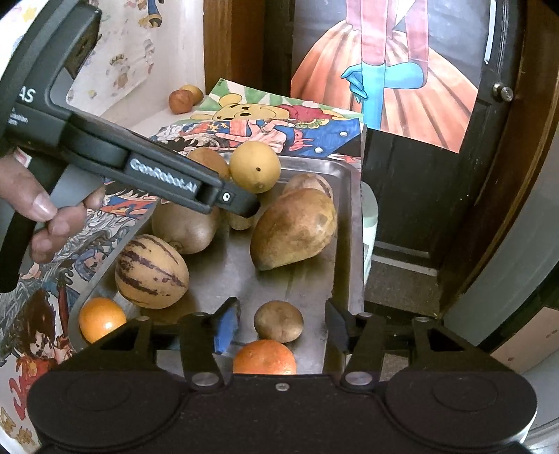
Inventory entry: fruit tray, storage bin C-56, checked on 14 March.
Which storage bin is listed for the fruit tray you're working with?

The fruit tray is listed under storage bin C-56.

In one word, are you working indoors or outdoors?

Indoors

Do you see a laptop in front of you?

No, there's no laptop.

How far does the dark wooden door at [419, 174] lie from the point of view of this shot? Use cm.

80.5 cm

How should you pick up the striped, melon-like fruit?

I should close my fingers gently around its sides and lift it slowly so it doesn't bruise or roll away.

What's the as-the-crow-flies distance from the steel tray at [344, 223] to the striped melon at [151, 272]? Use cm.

16.9 cm

